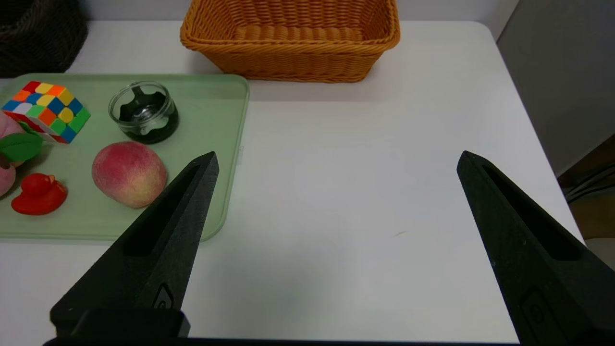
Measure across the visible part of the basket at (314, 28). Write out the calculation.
Real span ≈ 27.9 cm
Opposite edges: (181, 41), (398, 41)
Apparent span = 398 - 181 = 217 px
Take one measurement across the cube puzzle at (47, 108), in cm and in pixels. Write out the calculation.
Real span ≈ 6.7 cm
Opposite edges: (34, 130), (62, 86)
Apparent span = √((62 - 34)² + (130 - 86)²) = 52 px
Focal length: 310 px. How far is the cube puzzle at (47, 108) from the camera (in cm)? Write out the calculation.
Depth = focal length × real span / apparent span = 310 × 6.7 / 52 = 39.9 cm
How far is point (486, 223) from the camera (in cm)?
9.8
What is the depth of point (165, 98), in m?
0.43
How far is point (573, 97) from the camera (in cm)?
69.1
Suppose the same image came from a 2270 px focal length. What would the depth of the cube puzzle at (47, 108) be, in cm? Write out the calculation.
Depth = focal length × real span / apparent span = 2270 × 6.7 / 52 = 292.5 cm
